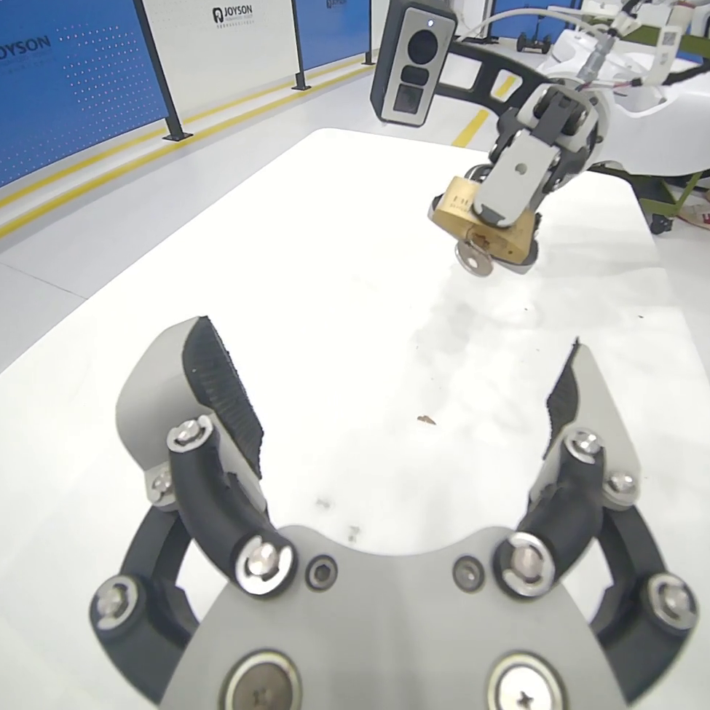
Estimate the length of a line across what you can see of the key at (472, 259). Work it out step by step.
Physical span ≈ 2.0 cm
Edges: (455, 247), (490, 272)
Span in pixels = √((490 - 455)² + (272 - 247)²) = 43 px
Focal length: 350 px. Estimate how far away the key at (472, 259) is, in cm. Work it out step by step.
Depth = focal length · physical span / span in pixels = 350 · 2.0 / 43 = 16.3 cm
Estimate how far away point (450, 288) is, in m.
0.375
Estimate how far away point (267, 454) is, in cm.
23.6
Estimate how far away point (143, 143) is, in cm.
202.2
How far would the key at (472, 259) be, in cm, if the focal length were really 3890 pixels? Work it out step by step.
Depth = focal length · physical span / span in pixels = 3890 · 2.0 / 43 = 180.9 cm
